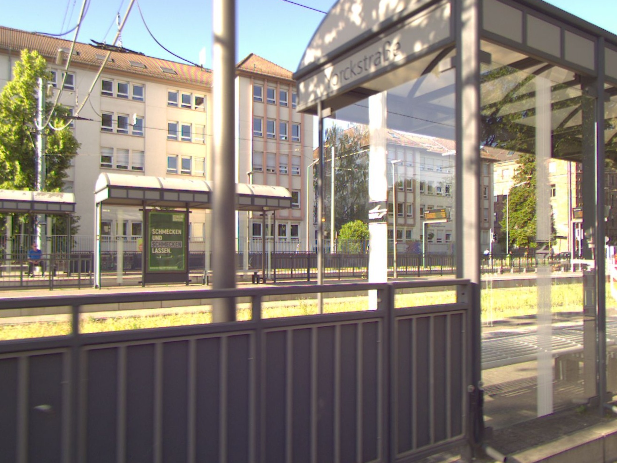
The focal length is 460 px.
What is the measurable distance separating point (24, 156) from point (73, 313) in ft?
85.5

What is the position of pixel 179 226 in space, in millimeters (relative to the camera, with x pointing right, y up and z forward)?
(-4040, 156, 14197)

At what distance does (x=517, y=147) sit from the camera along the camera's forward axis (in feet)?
20.1

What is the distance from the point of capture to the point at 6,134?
95.5 ft

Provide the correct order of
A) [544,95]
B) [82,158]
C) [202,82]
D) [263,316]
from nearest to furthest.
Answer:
[202,82]
[544,95]
[263,316]
[82,158]

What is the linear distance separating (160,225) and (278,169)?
1294 inches

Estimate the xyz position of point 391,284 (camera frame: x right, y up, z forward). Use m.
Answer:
(0.40, -0.25, 2.32)

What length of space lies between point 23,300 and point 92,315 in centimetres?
159

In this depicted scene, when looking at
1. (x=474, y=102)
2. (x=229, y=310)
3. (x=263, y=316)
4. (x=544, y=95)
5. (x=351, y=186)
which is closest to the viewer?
(x=474, y=102)

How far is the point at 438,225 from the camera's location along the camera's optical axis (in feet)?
222

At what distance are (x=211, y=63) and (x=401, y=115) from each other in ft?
11.1

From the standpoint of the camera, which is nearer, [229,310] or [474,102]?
[474,102]

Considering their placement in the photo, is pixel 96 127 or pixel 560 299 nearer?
pixel 560 299

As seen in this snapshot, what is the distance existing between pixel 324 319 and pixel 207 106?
7.71 meters

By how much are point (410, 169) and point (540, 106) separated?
61.7 metres

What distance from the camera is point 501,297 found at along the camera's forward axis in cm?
1313

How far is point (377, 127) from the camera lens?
3.25 metres

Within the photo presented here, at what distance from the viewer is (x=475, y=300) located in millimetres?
2642

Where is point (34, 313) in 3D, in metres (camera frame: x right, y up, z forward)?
(-5.75, -1.64, 9.23)

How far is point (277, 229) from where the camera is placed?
173 feet

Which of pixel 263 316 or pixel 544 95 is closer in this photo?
pixel 544 95

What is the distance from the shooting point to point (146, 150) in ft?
144

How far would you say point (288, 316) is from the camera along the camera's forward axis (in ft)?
30.5
